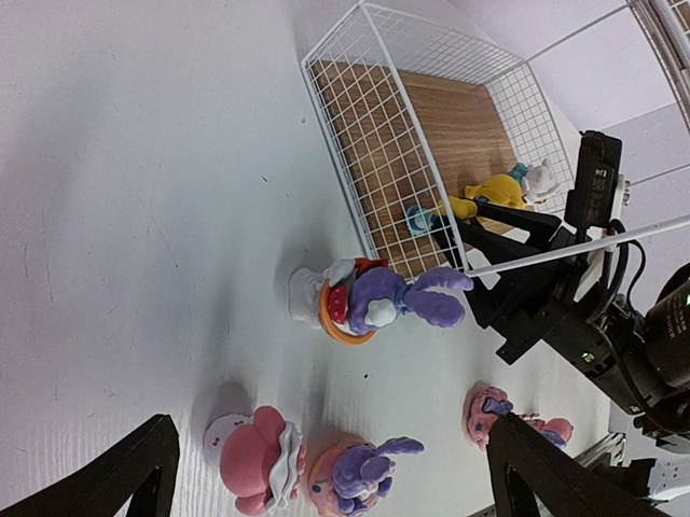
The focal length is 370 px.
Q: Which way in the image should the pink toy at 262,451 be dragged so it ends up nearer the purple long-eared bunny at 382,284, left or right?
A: right
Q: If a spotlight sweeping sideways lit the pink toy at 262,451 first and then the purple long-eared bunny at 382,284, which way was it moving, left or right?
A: right
